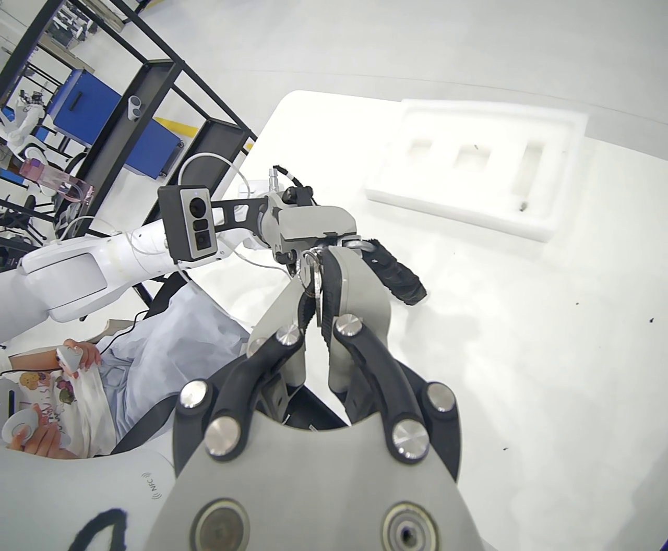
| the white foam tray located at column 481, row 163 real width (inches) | 11.8 |
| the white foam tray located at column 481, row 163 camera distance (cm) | 39.8 |
